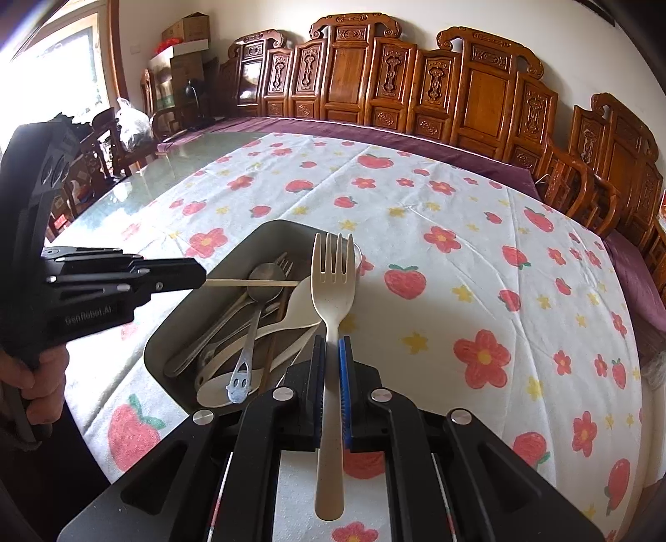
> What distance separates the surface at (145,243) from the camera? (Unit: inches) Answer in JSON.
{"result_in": 13.8}
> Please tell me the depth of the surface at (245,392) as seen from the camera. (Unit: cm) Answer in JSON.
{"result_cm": 16.9}
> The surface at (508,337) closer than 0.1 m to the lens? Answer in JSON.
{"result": false}
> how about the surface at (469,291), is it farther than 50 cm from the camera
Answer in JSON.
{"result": false}
